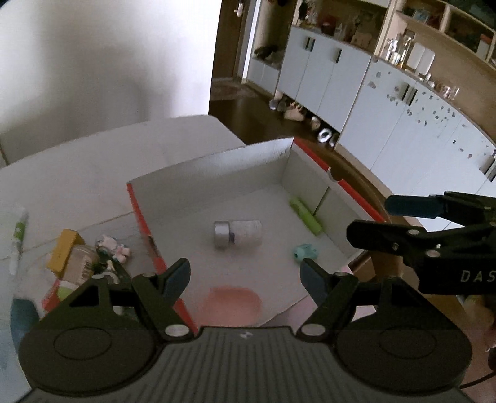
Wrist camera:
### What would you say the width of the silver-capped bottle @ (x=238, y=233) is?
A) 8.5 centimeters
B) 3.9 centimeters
B) 3.9 centimeters

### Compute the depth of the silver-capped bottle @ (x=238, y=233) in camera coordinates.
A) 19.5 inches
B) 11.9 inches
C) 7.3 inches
B) 11.9 inches

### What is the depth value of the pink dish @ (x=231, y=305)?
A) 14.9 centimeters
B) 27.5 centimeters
B) 27.5 centimeters

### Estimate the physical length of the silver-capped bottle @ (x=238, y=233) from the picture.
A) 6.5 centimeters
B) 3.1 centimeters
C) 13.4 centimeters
A) 6.5 centimeters

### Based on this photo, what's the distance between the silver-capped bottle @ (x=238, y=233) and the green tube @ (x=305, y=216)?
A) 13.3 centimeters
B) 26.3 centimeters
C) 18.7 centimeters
A) 13.3 centimeters

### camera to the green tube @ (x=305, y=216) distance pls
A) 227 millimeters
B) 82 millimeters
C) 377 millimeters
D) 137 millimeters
C) 377 millimeters

